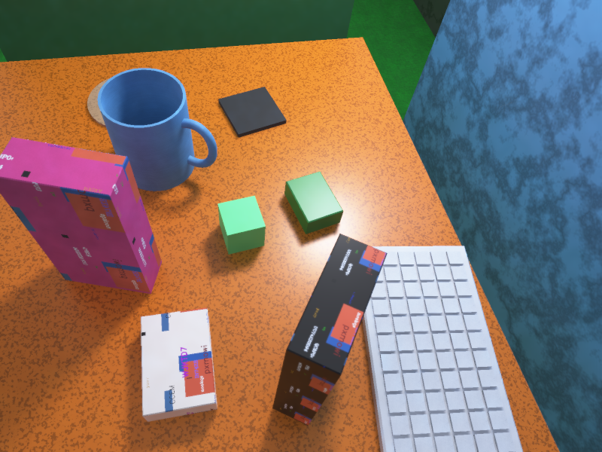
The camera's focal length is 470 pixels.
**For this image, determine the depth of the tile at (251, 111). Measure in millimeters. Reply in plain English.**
627 mm.

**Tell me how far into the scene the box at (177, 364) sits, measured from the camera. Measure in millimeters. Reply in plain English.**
Roughly 421 mm.

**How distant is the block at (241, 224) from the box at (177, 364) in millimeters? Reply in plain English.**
approx 153 mm

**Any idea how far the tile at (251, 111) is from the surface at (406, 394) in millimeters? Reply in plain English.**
~400 mm

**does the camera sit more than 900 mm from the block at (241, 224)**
No

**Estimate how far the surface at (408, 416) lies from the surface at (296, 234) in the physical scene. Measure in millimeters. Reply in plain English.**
Close to 224 mm.

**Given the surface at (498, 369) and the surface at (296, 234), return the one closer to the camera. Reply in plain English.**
That's the surface at (498, 369).

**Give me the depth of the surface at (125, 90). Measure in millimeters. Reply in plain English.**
517 mm or so.

